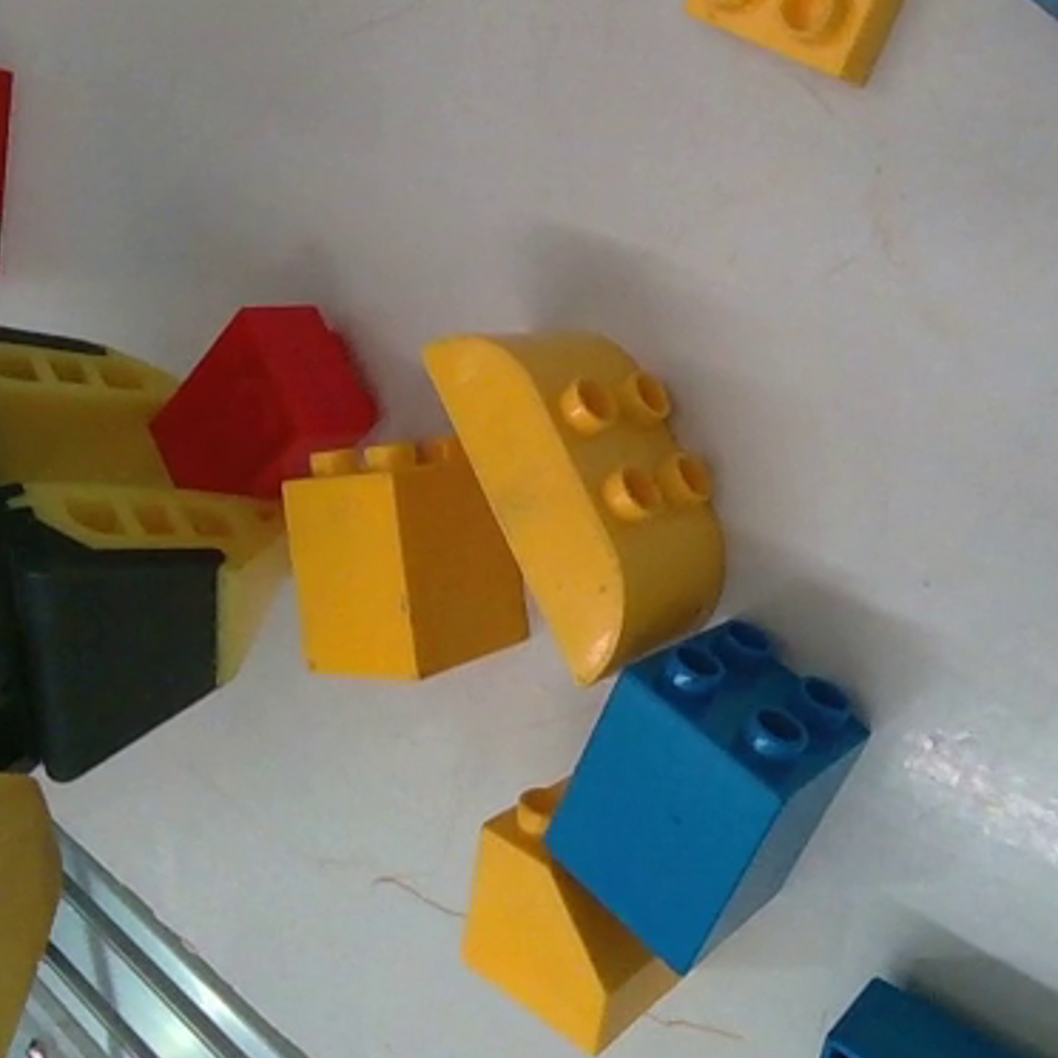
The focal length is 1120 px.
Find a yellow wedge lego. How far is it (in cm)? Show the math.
Location: (556, 931)
Edge pixels: (486, 823), (611, 1040)
Size in the image = sqrt((611 - 486)^2 + (1040 - 823)^2) = 250 px
Actual size: about 4.1 cm
Distance from the camera = focal length * actual size / size in the image = 1120 * 4.1 / 250 = 18.4 cm
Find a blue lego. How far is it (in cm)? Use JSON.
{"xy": [709, 786], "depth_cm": 16.5}
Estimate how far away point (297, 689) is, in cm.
27.3
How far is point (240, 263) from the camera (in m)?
0.270
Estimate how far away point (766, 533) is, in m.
0.191
